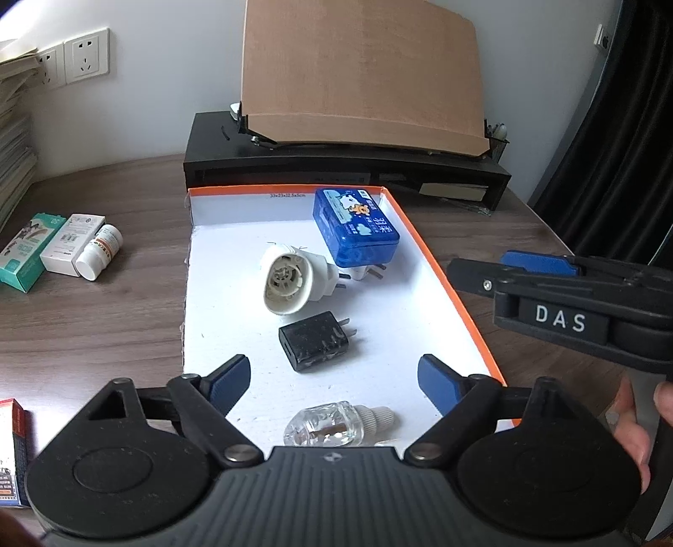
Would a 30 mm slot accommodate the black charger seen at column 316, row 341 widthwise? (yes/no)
no
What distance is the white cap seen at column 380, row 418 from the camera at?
211 mm or so.
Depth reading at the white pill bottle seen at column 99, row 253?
About 252 mm.
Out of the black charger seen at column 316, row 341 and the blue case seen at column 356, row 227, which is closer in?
I'd say the black charger.
